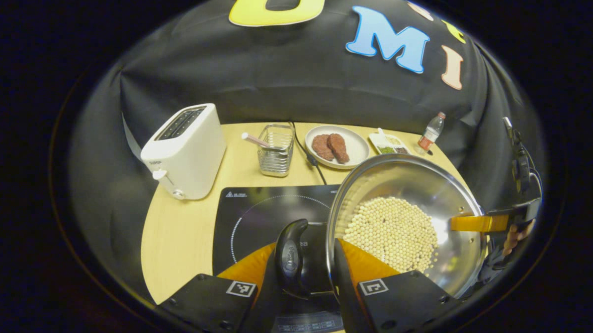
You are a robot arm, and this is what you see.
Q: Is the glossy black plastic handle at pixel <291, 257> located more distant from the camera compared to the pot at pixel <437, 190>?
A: Nope.
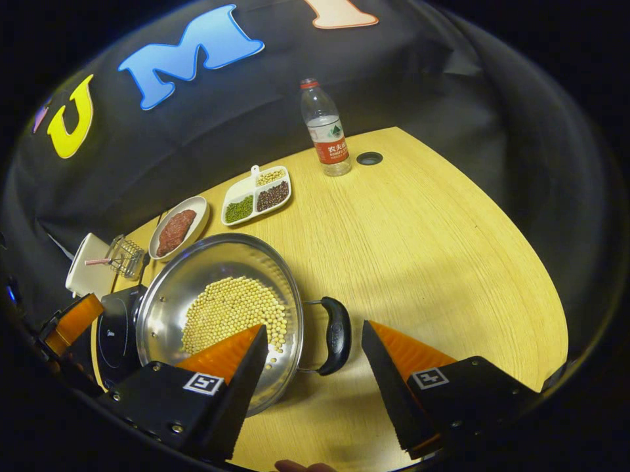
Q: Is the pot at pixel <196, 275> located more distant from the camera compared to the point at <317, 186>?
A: Nope.
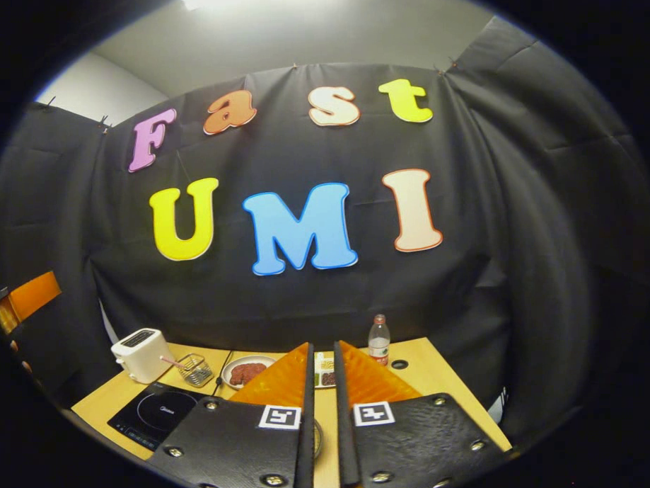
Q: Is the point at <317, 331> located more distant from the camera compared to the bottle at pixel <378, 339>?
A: Yep.
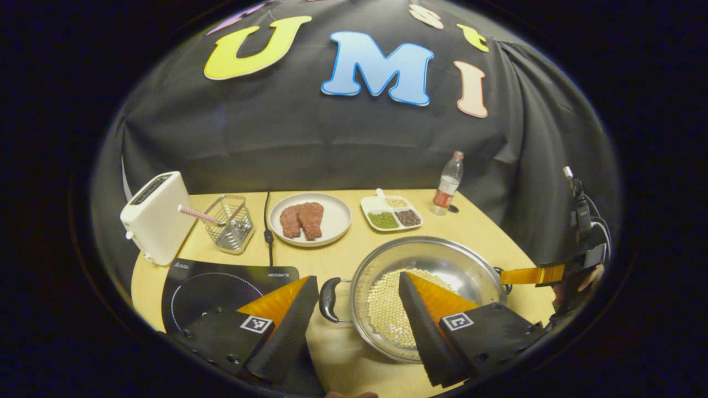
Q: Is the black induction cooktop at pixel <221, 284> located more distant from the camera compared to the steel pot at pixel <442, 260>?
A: Nope.
